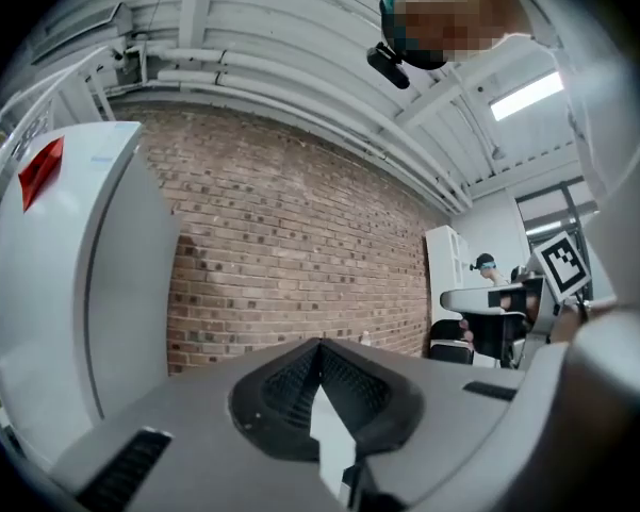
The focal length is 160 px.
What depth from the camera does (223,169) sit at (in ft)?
2.67

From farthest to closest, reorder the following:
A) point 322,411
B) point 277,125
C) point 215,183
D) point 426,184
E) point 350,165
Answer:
point 426,184 > point 350,165 > point 277,125 > point 215,183 > point 322,411

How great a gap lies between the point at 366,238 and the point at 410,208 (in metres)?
0.93

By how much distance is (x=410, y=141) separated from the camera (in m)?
1.19

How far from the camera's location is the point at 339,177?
123.9 centimetres

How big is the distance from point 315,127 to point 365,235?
3.372ft

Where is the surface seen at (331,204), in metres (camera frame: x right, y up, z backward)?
(0.086, 0.372, -1.140)

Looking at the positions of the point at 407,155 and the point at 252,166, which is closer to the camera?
the point at 252,166

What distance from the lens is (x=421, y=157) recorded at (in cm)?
131.6

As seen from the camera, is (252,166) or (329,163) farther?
(329,163)

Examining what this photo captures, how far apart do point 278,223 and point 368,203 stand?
0.83 metres

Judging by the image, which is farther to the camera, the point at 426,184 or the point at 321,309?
the point at 426,184

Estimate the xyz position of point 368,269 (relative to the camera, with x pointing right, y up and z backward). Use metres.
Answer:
(0.370, -0.103, -1.188)

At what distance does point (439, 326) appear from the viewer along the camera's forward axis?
1265 mm

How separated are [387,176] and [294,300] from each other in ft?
5.32

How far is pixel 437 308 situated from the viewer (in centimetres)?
138.1

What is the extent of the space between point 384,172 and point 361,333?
1.62 m

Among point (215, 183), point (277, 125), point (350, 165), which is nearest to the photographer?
point (215, 183)

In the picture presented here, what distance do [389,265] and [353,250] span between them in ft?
1.33

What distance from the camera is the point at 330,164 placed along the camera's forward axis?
1.23m

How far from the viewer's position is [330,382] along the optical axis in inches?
3.51

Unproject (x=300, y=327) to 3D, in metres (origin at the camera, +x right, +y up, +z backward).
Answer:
(-0.107, -0.405, -0.859)

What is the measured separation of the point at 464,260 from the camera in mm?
1571
